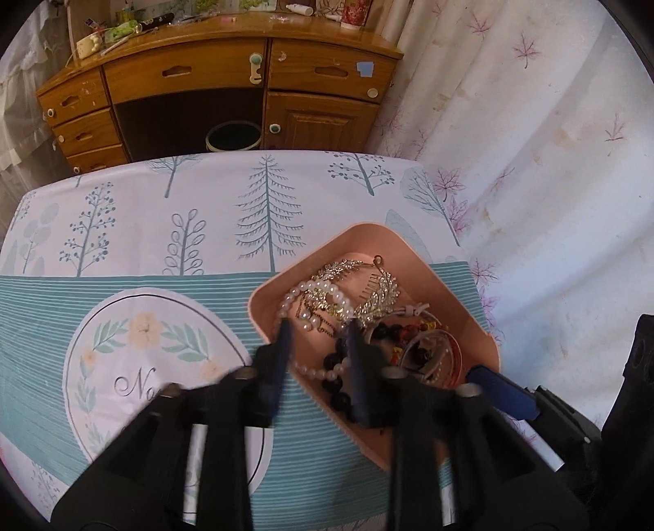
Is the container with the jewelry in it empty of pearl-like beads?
No, it has some.

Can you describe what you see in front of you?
A pink container of beaded and metallic jewelry sits on a bed-like surface with a tree and leaf print, with my dark gripper in front of it, a wooden desk behind and a patterned curtain to the right.

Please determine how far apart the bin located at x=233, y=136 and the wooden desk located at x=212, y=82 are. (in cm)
Around 24.2 centimeters.

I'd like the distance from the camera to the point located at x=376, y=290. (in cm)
18.8 centimeters from the camera.

